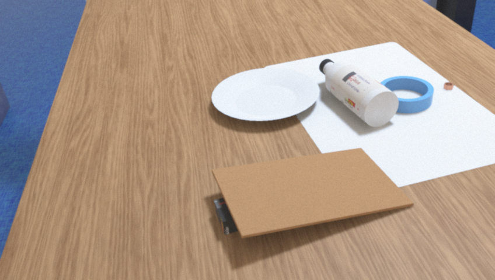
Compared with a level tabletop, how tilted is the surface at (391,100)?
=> 90°
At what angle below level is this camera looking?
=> 34°
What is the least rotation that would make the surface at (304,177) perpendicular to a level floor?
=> 82°
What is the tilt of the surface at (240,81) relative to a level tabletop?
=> 23°
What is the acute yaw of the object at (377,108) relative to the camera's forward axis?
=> 18°
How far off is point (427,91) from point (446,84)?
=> 6.6 cm
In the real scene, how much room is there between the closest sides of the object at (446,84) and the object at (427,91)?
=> 3.7 cm
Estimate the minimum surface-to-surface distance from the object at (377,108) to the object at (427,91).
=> 0.7 cm
